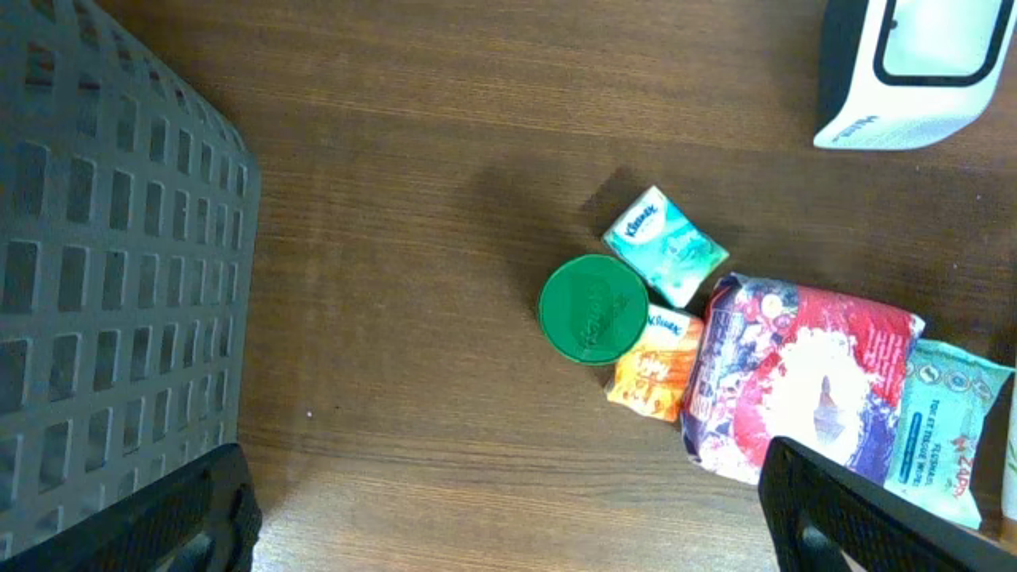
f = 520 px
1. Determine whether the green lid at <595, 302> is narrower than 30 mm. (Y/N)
N
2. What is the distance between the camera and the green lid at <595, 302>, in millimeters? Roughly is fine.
about 310 mm
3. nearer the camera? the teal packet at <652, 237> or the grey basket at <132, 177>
the grey basket
